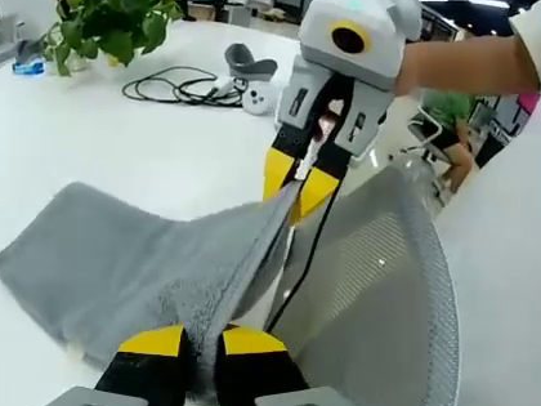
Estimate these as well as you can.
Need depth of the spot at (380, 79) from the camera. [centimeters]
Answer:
Approximately 17.8 cm.
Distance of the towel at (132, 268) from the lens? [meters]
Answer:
The camera is 0.261 m from the towel at (132, 268).
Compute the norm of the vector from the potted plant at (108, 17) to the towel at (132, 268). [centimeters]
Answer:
I'd say 58.3 cm.
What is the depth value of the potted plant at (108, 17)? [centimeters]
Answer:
44.6 cm, roughly.
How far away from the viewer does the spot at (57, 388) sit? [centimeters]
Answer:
Depth: 15.5 cm.
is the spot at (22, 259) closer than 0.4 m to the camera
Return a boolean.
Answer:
true
